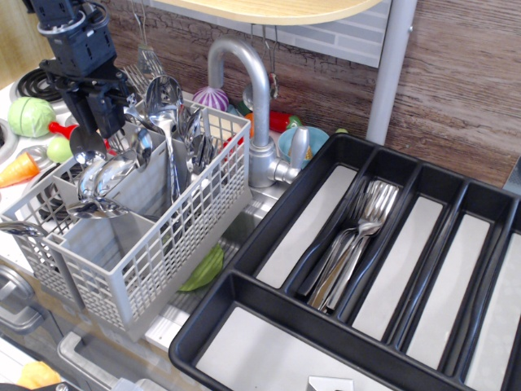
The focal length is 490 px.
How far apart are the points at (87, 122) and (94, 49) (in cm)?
7.9
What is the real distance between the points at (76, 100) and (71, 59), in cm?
5.1
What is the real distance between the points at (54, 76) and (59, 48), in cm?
5.7
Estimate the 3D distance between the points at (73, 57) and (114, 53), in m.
0.05
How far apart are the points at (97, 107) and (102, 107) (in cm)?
0.6
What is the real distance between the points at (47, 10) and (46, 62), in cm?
7.7
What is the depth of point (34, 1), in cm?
39.2
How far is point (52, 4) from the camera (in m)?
0.40
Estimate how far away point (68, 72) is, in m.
0.44
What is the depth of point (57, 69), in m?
0.45
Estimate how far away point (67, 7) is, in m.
0.40
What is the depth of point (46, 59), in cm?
46.8
